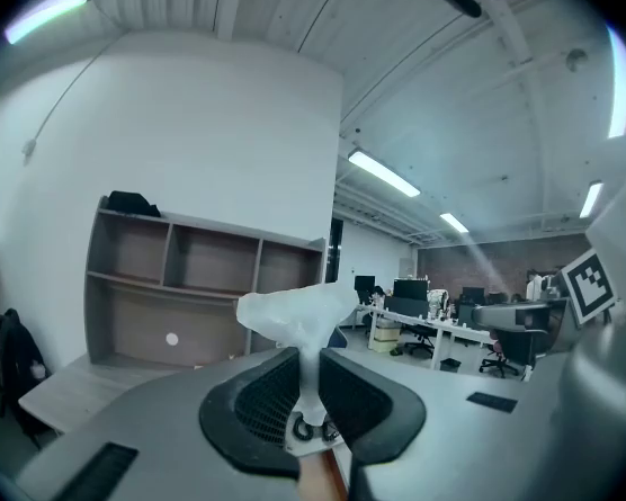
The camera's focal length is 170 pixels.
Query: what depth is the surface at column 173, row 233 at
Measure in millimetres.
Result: About 472 millimetres from the camera.
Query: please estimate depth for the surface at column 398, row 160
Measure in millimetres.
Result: Looks like 2128 millimetres.
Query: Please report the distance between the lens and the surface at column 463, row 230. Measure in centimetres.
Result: Roughly 300.3 centimetres.
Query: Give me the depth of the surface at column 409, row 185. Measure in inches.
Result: Close to 77.1 inches.
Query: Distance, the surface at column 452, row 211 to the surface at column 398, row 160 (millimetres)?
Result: It comes to 2072 millimetres.
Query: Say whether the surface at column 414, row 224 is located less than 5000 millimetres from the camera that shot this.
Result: yes
